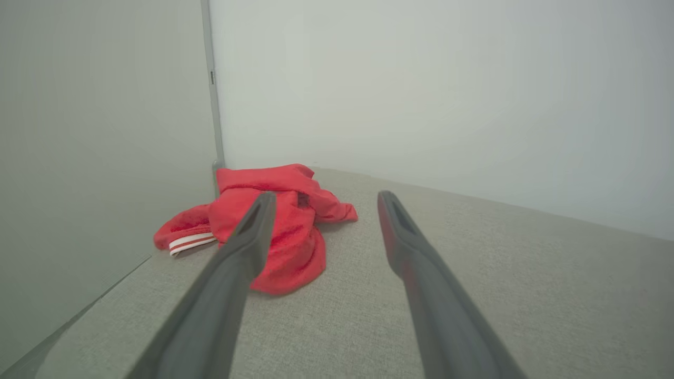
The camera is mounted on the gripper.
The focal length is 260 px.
**Question:** Depth estimate for the point at column 268, row 25, please.
A) 34.7 cm B) 66.7 cm C) 18.0 cm D) 9.3 cm
**Answer:** B

**Question:** What depth would a depth sensor at the camera report for the point at column 496, row 118?
A) 58.4 cm B) 29.4 cm C) 14.8 cm D) 115.8 cm
**Answer:** A

**Question:** What is the depth value of the point at column 435, row 13?
A) 25.1 cm B) 54.7 cm
**Answer:** B

**Question:** Distance of the point at column 368, row 314 from the lens?
A) 9.2 cm B) 24.8 cm C) 5.6 cm D) 15.1 cm
**Answer:** B

